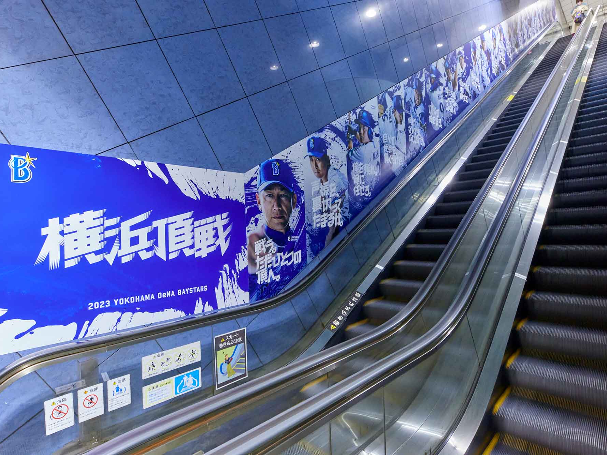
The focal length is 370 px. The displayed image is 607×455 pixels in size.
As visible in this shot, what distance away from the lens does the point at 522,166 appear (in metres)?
3.52

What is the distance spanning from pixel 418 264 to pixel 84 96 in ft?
11.3

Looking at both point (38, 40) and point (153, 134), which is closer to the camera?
point (38, 40)

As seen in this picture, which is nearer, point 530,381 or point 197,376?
point 530,381

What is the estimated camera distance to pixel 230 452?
1144mm

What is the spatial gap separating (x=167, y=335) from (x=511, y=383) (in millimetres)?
2382

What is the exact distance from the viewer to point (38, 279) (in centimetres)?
252

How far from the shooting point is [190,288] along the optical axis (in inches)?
132

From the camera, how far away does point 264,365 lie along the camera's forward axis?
3735 millimetres

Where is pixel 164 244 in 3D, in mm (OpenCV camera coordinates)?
(-1180, 141, 3201)

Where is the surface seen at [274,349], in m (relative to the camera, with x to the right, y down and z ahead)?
(-0.30, 1.26, 3.86)

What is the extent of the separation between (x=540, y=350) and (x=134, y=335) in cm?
273

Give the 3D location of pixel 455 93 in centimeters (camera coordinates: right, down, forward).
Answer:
(320, -282, 777)

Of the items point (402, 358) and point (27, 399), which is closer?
point (402, 358)

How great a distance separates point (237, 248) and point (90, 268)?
1358 millimetres

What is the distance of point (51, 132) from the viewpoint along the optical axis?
8.94 ft

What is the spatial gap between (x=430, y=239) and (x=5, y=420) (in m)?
4.20

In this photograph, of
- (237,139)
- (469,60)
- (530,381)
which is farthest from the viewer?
(469,60)

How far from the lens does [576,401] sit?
1.99 metres

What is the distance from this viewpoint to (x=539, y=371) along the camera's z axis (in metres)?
2.13

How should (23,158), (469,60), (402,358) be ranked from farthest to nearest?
(469,60) → (23,158) → (402,358)

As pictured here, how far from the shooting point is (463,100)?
807 centimetres

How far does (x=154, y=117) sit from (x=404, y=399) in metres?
2.94
